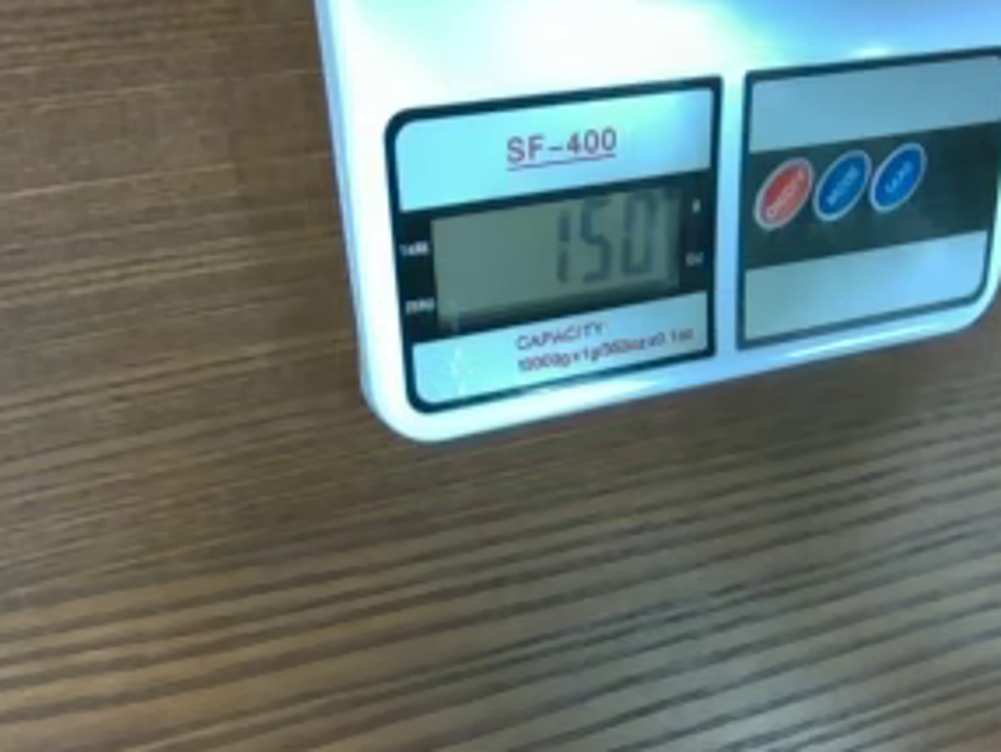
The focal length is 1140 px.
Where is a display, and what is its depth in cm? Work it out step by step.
Position in the image: (586, 250)
Edge pixels: (552, 204), (568, 304)
Apparent size = sqrt((568 - 552)^2 + (304 - 204)^2) = 101 px
Real size ≈ 1.9 cm
Distance = focal length * real size / apparent size = 1140 * 1.9 / 101 = 21.4 cm
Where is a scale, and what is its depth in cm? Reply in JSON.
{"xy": [677, 117], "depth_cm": 21.3}
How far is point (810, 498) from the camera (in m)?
0.27
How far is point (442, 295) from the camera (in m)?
0.21
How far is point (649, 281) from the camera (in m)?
0.22
